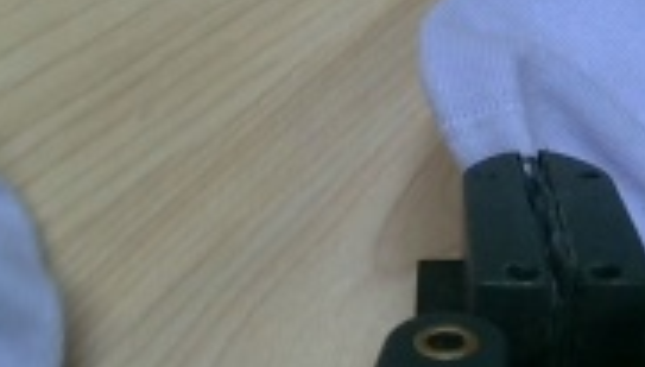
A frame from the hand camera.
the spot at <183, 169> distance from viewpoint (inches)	6.4
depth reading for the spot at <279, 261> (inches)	6.0
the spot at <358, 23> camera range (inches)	7.0
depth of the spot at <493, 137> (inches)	4.9
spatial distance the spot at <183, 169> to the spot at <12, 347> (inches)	1.8
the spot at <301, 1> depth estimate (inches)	7.1
